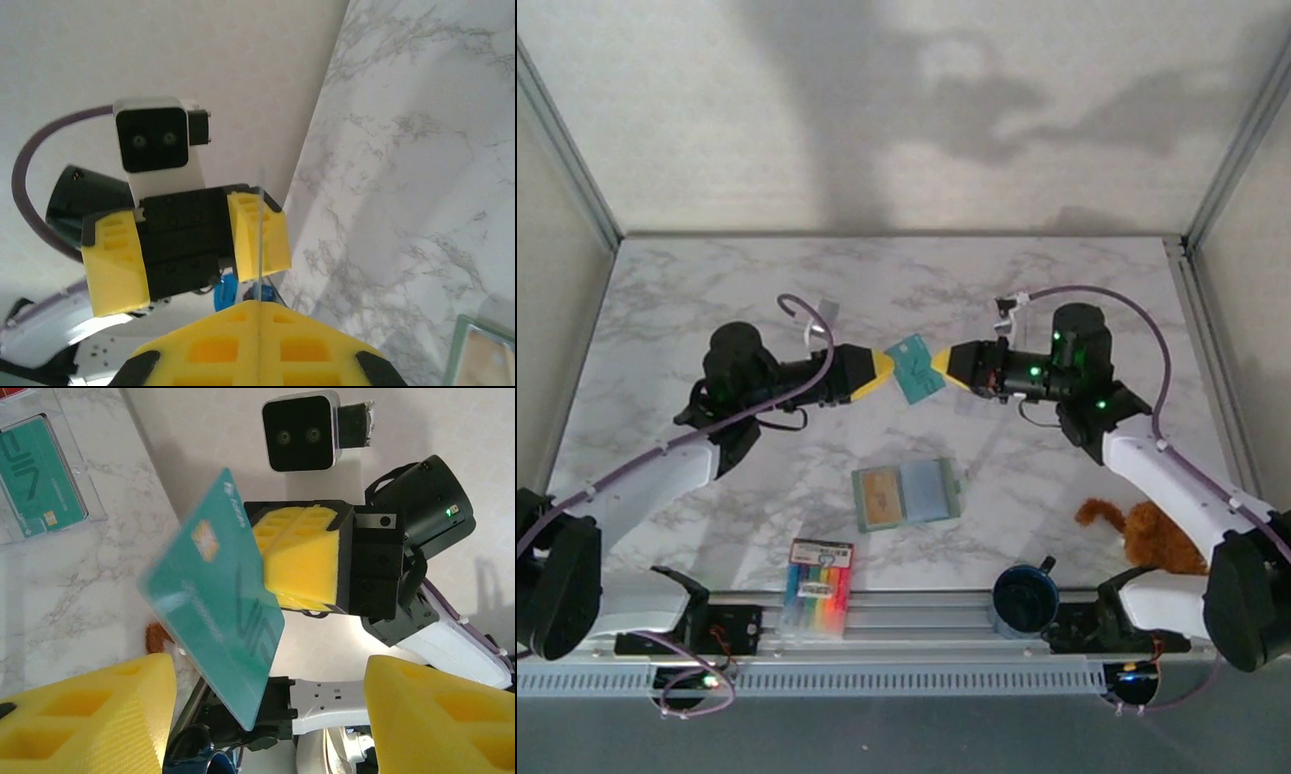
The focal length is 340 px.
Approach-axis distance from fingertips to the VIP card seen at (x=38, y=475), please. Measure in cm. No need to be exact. 20 cm
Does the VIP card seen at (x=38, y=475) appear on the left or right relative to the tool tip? left
